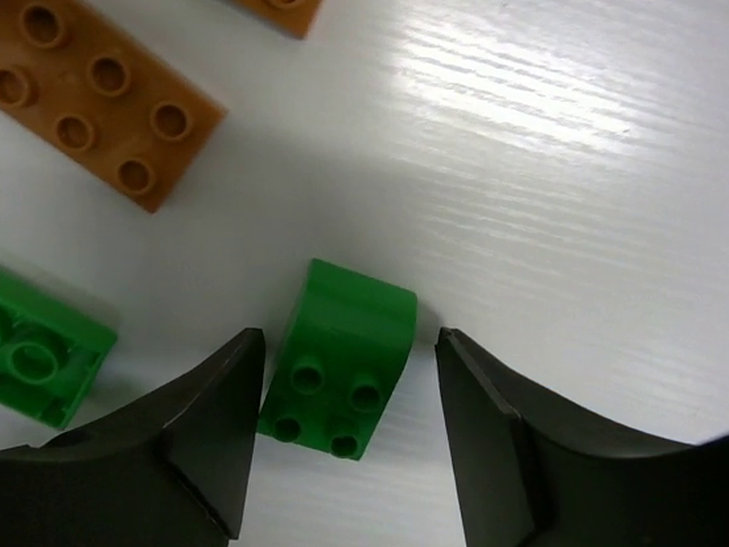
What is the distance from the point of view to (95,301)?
0.14 meters

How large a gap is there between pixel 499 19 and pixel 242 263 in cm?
9.0

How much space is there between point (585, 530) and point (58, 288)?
0.461ft

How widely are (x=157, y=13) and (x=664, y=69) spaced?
12.4 centimetres

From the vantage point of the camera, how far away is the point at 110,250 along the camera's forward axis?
0.457 feet

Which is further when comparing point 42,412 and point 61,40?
point 42,412

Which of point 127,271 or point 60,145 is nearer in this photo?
point 60,145

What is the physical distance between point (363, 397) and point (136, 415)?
62 mm

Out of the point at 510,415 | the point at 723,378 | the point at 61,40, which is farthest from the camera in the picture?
the point at 723,378

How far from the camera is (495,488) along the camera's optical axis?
0.304 feet

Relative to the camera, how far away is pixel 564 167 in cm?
13.7

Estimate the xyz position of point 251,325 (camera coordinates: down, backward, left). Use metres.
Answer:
(0.015, -0.149, 0.032)

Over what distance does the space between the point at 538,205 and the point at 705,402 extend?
9.0 centimetres

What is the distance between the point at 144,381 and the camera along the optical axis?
154 mm

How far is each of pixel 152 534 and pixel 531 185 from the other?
11.6cm

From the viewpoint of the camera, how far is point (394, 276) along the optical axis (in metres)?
0.15

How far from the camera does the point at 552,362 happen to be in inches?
6.23

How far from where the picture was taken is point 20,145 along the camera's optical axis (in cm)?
12.8

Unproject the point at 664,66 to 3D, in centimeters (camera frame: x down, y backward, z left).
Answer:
(-5.2, -12.9, -7.5)

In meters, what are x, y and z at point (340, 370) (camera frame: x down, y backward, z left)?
(0.024, -0.131, 0.006)

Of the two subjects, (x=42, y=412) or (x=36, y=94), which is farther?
(x=42, y=412)

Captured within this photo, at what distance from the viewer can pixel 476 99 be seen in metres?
0.13

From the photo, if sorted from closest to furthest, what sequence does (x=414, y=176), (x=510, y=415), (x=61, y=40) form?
(x=510, y=415) → (x=61, y=40) → (x=414, y=176)
